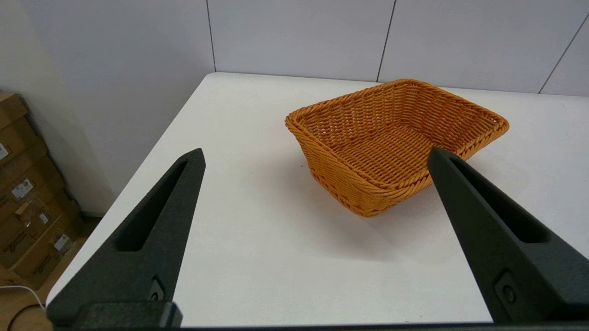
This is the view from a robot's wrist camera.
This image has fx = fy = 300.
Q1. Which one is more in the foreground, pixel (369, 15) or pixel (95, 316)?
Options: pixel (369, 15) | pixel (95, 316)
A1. pixel (95, 316)

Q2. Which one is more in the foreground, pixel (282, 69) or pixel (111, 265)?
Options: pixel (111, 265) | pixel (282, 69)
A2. pixel (111, 265)

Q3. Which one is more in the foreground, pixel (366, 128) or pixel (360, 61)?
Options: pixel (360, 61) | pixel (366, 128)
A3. pixel (366, 128)

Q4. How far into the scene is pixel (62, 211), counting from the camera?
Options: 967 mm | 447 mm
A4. 967 mm

